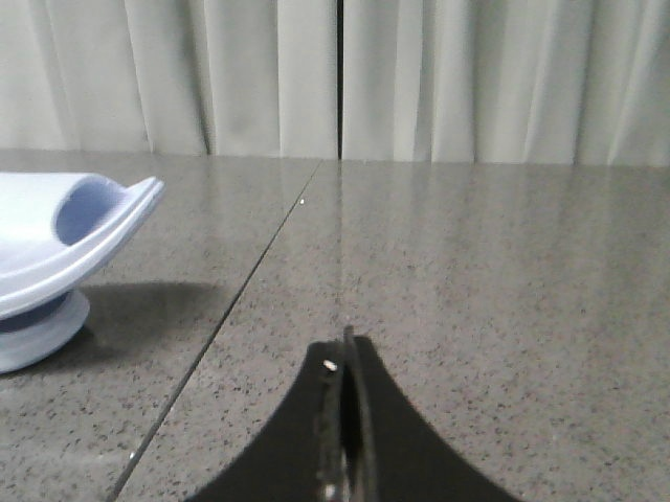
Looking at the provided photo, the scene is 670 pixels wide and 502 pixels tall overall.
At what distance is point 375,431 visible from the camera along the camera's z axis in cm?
7.7

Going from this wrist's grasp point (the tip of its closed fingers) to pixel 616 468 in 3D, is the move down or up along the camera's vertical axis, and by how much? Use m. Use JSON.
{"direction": "down", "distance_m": 0.067}

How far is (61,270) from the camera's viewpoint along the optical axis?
0.873ft

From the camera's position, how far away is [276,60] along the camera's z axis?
73.5cm

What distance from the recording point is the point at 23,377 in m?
0.28

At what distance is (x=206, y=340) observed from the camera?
0.32 meters

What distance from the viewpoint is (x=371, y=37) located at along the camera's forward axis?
67.4 centimetres

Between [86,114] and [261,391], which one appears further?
[86,114]

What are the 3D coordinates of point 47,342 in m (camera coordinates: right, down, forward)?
(-0.159, 0.058, 0.291)

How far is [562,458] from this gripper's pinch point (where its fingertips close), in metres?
0.16

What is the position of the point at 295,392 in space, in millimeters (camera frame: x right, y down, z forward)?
(-6, 27, 89)

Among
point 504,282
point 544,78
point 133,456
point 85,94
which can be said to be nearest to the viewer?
point 133,456

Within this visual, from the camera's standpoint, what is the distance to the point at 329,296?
14.36 inches

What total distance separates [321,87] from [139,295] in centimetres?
45.2

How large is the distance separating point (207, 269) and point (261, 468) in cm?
34.9

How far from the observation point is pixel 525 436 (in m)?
0.24

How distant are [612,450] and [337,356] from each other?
0.632 feet

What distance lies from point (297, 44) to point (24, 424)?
1.916 feet

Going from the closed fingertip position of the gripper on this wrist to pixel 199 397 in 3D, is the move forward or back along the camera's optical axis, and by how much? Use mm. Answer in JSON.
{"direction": "forward", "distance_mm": 150}

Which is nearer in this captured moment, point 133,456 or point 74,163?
point 133,456

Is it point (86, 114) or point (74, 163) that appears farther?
point (86, 114)

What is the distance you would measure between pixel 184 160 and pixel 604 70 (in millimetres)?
575

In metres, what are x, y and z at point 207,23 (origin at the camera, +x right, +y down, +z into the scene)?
(-0.168, -0.292, 0.705)

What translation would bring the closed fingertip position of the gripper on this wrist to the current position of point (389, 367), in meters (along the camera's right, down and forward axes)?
(0.030, 0.040, 0.172)

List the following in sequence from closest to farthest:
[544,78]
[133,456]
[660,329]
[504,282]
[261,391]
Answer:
[133,456], [261,391], [660,329], [504,282], [544,78]

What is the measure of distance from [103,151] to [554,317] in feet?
2.30

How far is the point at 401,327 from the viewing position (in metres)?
0.33
